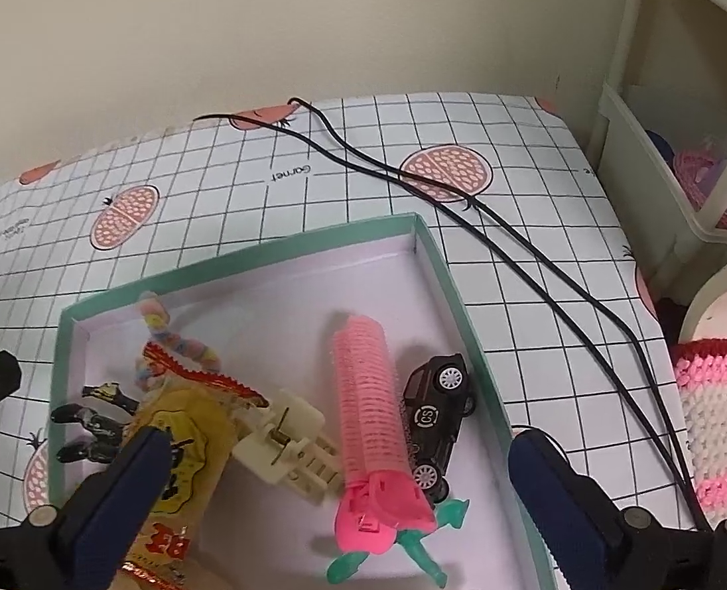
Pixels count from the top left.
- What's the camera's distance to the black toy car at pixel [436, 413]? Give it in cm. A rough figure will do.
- About 16 centimetres.
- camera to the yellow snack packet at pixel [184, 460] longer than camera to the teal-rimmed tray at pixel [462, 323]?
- Nope
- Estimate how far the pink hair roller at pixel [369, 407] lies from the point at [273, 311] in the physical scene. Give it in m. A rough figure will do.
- 0.10 metres
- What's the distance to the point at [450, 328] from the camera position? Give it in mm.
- The camera is 208 millimetres from the point at [450, 328].
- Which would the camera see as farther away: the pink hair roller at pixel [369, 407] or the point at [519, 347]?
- The point at [519, 347] is further.
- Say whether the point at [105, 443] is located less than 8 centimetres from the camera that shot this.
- Nope
